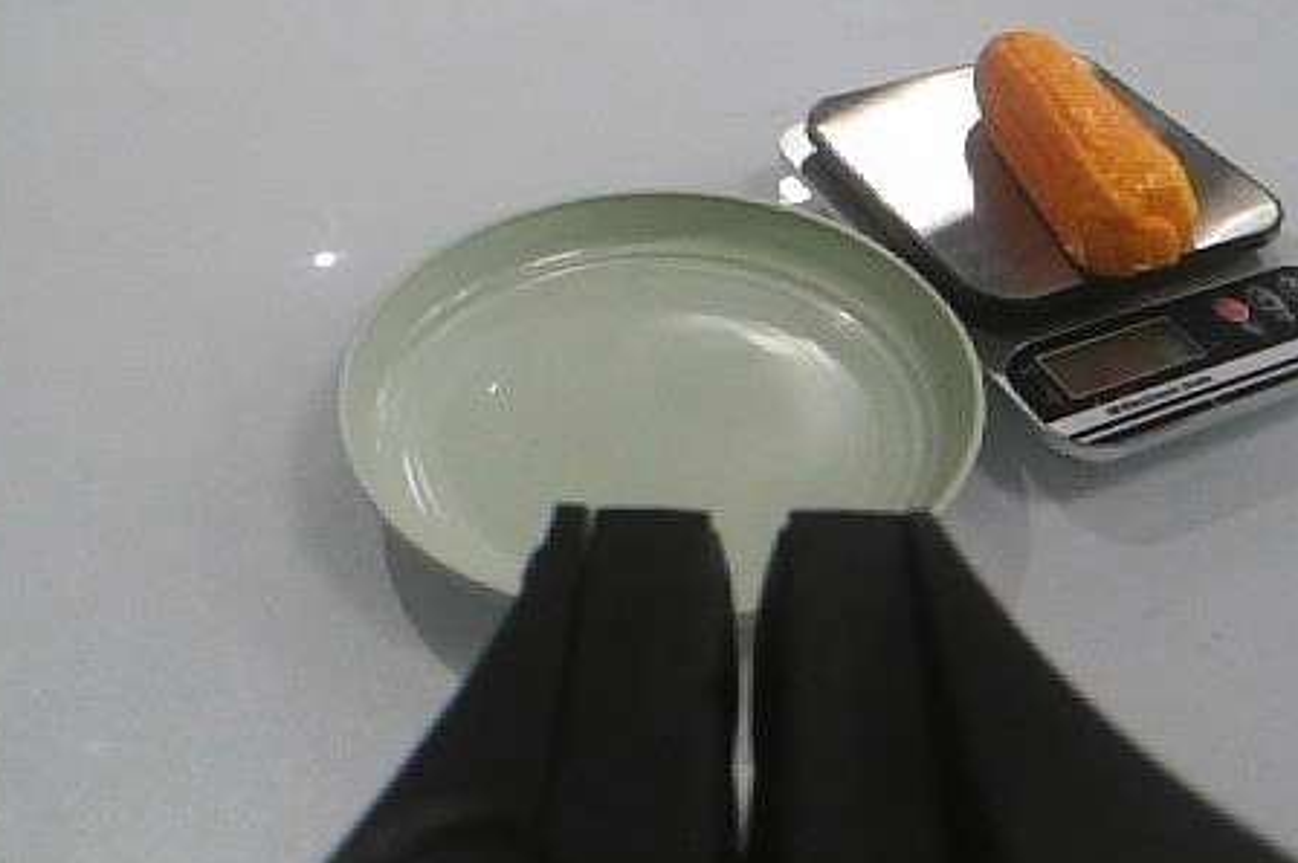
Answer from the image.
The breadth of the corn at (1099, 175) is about 4.3 centimetres.
